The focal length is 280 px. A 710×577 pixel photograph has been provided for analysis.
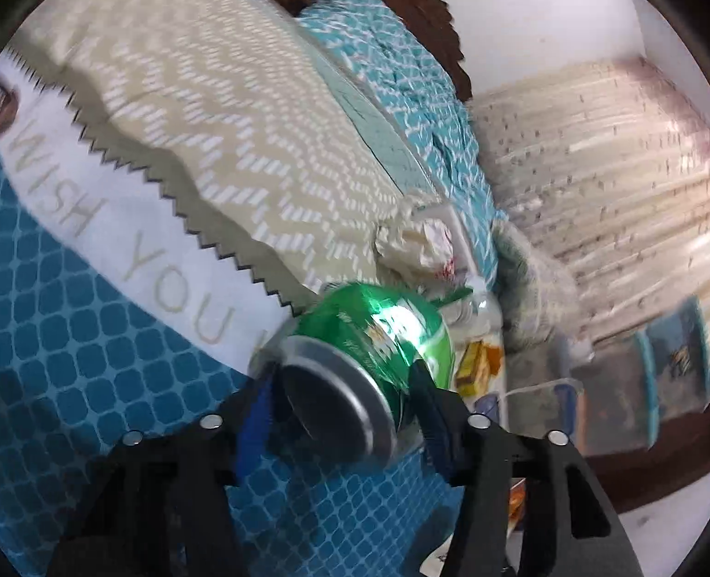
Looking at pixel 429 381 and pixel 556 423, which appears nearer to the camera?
pixel 429 381

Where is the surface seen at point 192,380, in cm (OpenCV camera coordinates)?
(-6.7, 3.8, 9.8)

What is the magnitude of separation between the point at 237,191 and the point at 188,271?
55mm

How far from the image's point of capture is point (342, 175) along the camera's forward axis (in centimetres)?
21.8

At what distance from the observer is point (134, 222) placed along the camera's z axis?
9.3 cm

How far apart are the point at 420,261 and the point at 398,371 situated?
13.9 cm

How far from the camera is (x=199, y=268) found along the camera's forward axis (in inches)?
4.48

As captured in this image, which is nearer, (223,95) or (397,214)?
(223,95)

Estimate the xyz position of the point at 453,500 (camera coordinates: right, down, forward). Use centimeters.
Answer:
(10.3, 21.5, 21.6)

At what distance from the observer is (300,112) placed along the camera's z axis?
19.6 cm

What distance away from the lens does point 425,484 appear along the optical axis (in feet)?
0.620

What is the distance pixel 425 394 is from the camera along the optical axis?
9.2 centimetres

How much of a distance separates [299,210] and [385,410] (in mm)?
126

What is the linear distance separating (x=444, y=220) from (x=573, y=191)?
1.625 meters

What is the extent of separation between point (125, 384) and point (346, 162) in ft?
0.754

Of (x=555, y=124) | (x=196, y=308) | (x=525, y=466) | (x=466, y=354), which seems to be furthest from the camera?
(x=555, y=124)

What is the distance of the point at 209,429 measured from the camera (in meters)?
0.065

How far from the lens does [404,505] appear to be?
6.47 inches

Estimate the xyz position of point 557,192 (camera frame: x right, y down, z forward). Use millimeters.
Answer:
(1204, -585, 1293)

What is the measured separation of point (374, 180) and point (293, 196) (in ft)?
0.435

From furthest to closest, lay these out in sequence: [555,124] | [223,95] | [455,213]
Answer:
[555,124] > [455,213] > [223,95]

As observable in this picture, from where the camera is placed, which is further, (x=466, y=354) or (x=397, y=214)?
(x=466, y=354)

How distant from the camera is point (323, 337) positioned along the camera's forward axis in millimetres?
109
